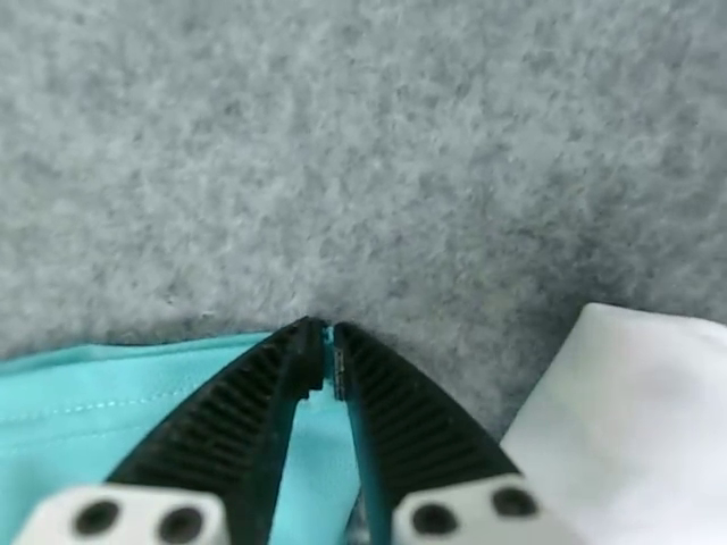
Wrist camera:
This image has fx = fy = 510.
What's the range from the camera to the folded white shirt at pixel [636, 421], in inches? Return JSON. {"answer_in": 4}
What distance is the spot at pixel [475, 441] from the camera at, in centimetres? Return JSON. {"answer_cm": 9}
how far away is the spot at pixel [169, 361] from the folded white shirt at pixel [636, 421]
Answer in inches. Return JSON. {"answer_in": 4}
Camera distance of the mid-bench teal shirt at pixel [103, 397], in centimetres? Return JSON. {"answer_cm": 12}
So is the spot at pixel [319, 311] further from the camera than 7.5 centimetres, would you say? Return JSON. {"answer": true}
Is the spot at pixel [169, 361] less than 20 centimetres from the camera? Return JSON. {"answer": true}
